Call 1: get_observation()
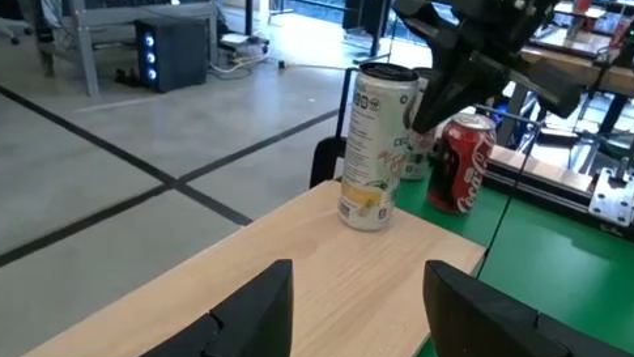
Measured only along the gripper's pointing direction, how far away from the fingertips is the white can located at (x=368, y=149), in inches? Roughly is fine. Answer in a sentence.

Ignoring sideways offset, the white can located at (x=368, y=149) is ahead of the fingertips along the tool axis by 12 inches.

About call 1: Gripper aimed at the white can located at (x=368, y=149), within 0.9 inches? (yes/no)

no

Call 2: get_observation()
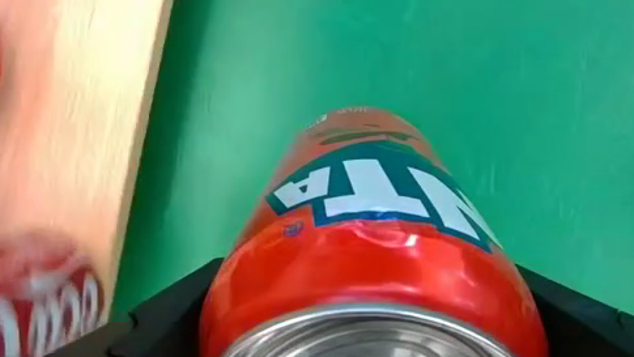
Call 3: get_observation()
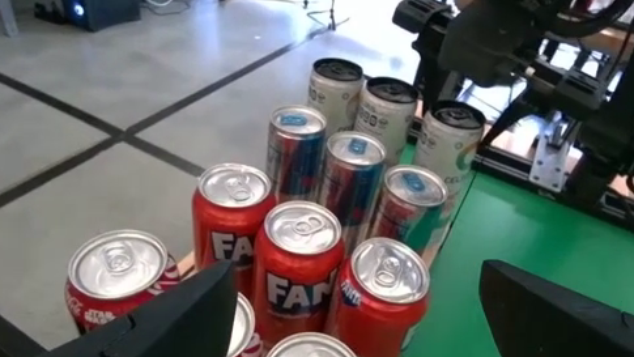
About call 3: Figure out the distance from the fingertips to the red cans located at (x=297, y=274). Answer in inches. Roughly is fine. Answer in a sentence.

From the fingertips, the distance to the red cans located at (x=297, y=274) comes to 7 inches.

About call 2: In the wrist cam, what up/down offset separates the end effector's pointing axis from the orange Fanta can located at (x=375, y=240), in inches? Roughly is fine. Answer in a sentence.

In the gripper frame, the vertical correction needed to align with the orange Fanta can located at (x=375, y=240) is 1 inch up.

